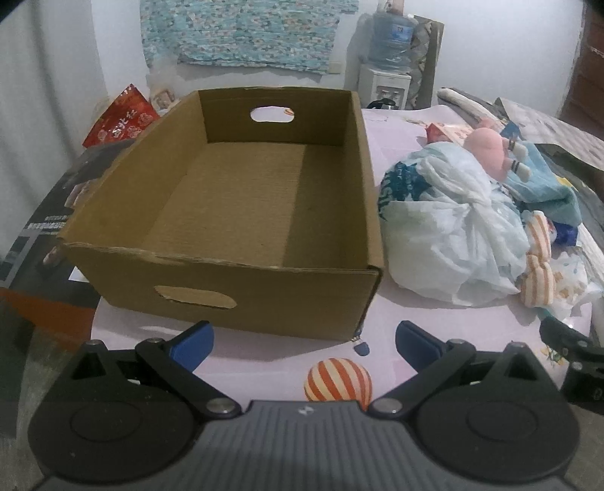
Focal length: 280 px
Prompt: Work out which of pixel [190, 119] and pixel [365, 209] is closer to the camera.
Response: Pixel [365, 209]

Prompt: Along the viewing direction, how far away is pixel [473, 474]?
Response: 1.3 inches

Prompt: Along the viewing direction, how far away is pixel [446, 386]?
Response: 2.7 inches

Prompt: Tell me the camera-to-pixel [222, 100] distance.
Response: 16.9 inches

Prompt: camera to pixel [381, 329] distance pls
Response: 10.7 inches

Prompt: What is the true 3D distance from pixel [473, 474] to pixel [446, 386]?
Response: 1.5 inches

